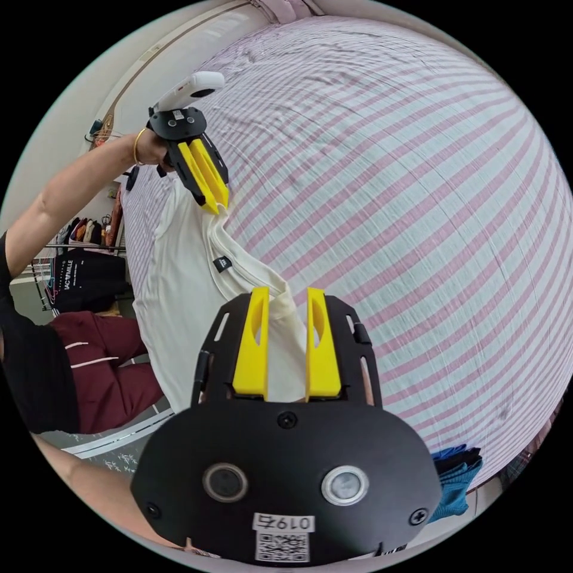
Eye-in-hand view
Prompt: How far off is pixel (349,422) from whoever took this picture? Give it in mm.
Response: Around 42 millimeters

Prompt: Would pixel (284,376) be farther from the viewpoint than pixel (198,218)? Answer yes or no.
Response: No

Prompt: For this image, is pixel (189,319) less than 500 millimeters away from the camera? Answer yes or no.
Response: Yes

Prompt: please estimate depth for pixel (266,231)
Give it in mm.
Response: Around 237 millimeters

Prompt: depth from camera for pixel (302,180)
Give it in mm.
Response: Around 206 millimeters

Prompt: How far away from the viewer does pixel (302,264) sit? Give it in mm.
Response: Around 218 millimeters

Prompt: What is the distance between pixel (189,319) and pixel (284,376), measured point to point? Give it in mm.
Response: Around 251 millimeters

